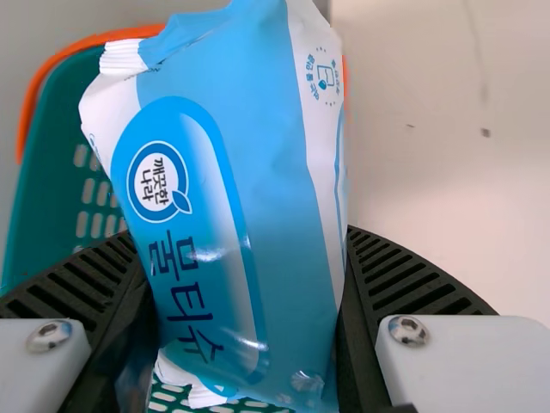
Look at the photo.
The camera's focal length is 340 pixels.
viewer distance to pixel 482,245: 0.26 meters
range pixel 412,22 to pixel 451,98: 0.08 meters
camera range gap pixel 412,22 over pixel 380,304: 0.20 meters
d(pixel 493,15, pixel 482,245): 0.19 meters
